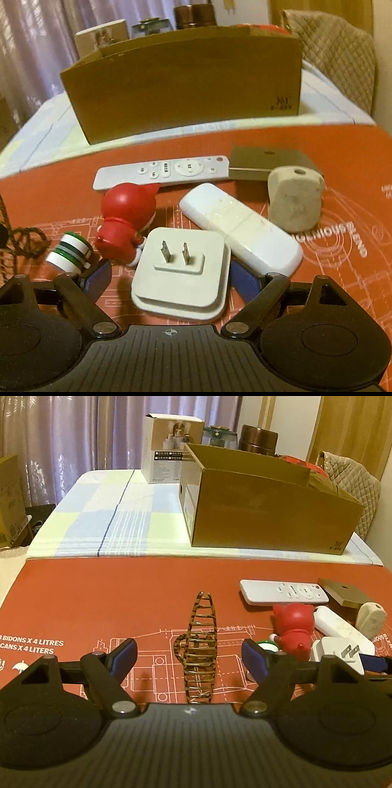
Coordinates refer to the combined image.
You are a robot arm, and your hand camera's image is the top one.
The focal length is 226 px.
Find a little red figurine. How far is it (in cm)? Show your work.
Location: (126, 223)
Edge pixels: (102, 217), (147, 225)
Span in the image = √((147 − 102)² + (225 − 217)²) = 46 px
True span ≈ 3.7 cm
Distance = focal length × true span / span in the image = 226 × 3.7 / 46 = 18.2 cm
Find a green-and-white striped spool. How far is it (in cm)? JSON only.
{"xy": [70, 250], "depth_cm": 16.4}
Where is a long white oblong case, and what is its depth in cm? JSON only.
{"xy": [240, 229], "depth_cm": 16.3}
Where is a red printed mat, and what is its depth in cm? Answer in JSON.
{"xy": [352, 271], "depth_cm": 13.1}
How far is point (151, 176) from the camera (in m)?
0.22
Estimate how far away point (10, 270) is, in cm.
18.8
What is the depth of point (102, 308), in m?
0.15
